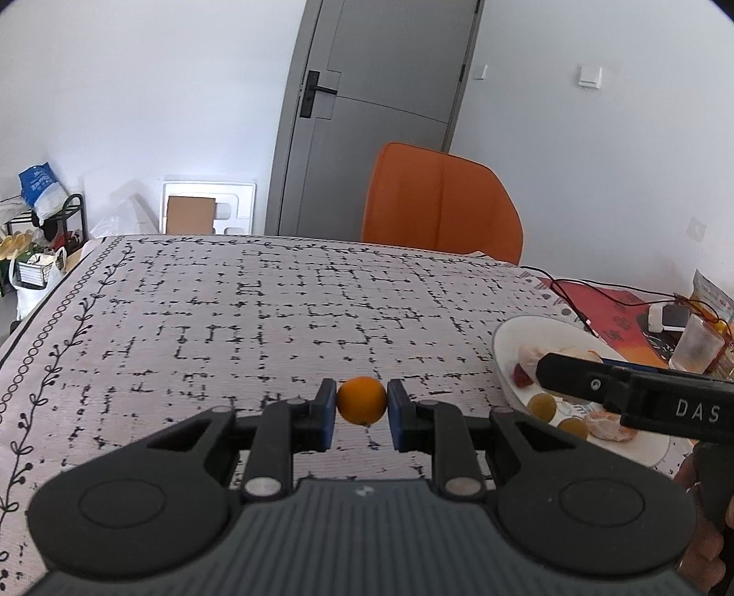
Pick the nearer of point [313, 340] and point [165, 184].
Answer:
point [313, 340]
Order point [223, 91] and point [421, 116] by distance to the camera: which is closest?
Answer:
point [223, 91]
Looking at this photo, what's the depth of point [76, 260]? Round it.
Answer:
4 feet
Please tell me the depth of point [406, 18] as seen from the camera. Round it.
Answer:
4 feet
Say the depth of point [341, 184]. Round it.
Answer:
5 feet
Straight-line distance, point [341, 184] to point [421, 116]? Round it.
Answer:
2 feet
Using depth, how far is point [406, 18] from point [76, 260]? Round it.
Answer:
6 feet
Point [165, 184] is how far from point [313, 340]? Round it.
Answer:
5 feet
